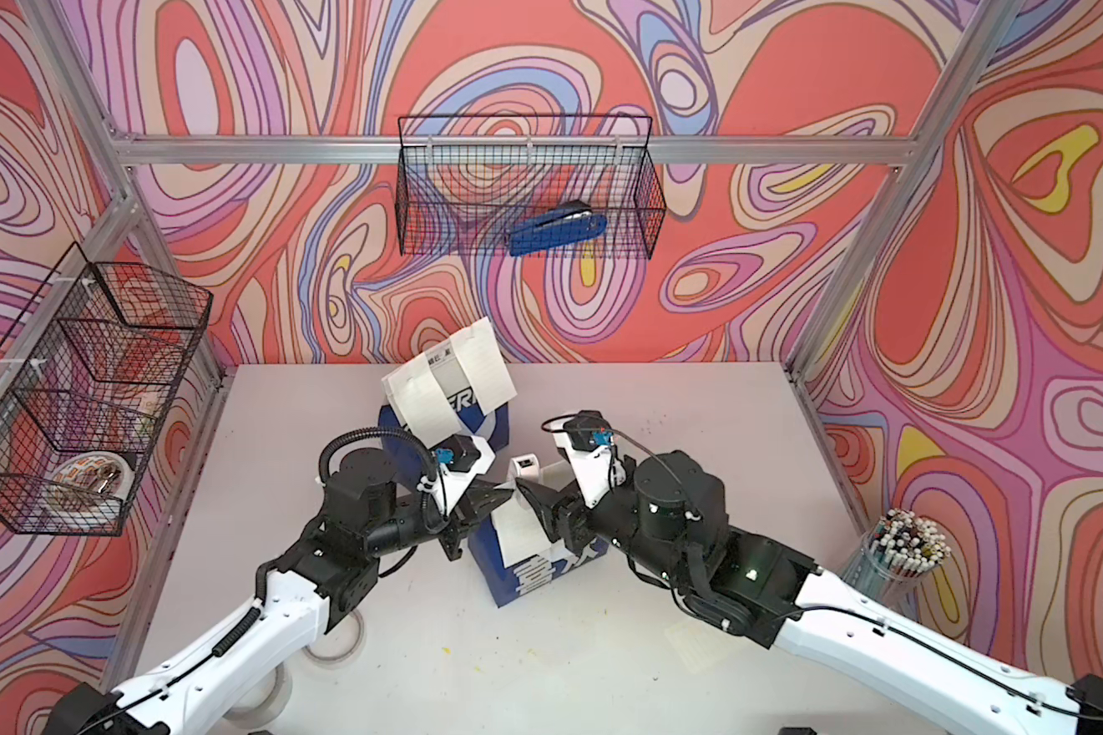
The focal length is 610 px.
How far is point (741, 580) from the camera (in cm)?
50.6
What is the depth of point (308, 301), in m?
1.146
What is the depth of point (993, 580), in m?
0.790
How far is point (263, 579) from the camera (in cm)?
55.5
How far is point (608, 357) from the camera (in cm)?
125.3
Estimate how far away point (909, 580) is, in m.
0.789
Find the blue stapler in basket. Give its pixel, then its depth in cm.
(560, 231), 92.4 cm
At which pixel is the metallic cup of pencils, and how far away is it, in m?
(906, 544), 0.774 m
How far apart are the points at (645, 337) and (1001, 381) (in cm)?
56.7
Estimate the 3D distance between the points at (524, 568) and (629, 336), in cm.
57.4
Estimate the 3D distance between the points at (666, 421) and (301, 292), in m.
0.721
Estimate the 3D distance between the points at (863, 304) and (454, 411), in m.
0.741
